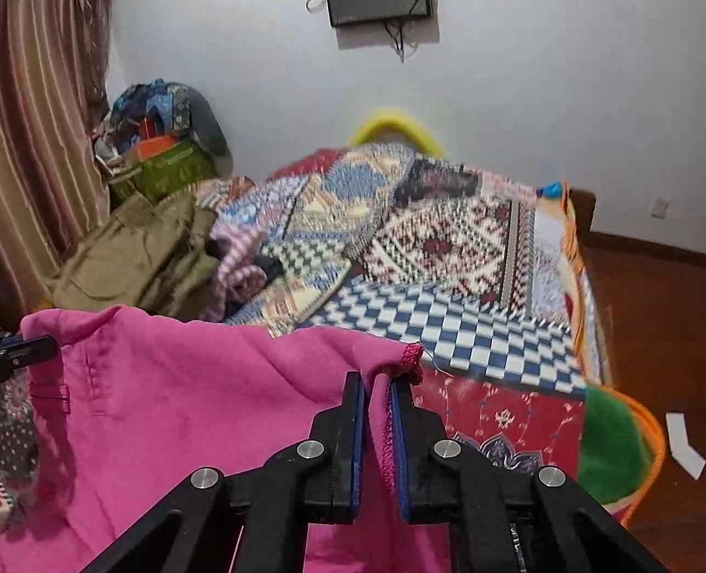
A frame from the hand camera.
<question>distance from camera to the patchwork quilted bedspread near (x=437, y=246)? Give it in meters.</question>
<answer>0.445 meters</answer>
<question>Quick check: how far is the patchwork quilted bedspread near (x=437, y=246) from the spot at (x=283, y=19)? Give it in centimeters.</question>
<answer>141.3 centimeters</answer>
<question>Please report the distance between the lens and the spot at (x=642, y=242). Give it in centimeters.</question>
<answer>118.7 centimeters</answer>
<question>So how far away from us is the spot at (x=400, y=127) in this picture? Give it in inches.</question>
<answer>52.7 inches</answer>
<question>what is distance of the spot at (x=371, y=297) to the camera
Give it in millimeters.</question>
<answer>360 millimeters</answer>
